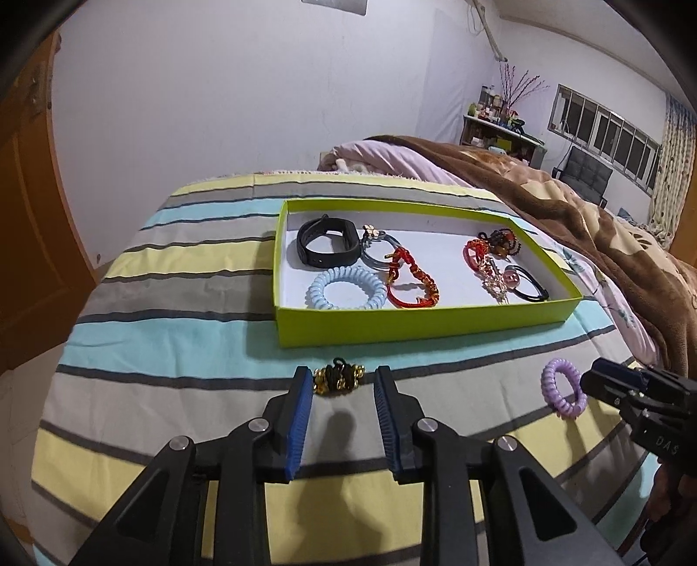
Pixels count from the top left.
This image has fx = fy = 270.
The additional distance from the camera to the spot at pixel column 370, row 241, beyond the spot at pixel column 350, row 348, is 84 mm.
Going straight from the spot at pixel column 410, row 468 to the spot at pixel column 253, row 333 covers 132 mm.
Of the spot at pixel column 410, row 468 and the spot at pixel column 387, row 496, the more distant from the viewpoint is the spot at pixel column 387, row 496.
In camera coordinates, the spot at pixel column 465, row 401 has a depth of 146 mm.
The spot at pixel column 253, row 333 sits 167 mm from the camera.
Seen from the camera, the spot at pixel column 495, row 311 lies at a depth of 166 mm.
